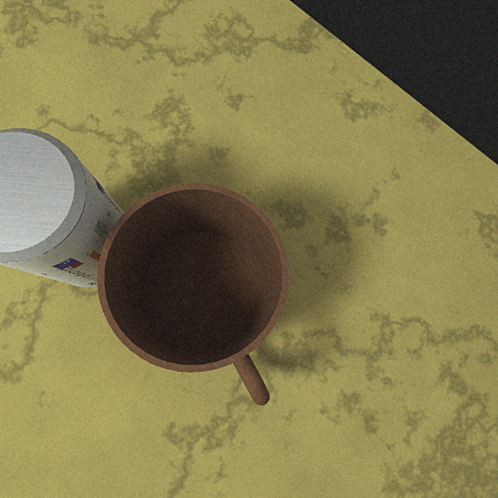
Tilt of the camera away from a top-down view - 12 deg
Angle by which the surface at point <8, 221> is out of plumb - 90 deg
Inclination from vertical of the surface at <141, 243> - 1 deg
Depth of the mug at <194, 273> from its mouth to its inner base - 9.3 cm
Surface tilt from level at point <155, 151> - 0 deg
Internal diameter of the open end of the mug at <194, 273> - 9.2 cm
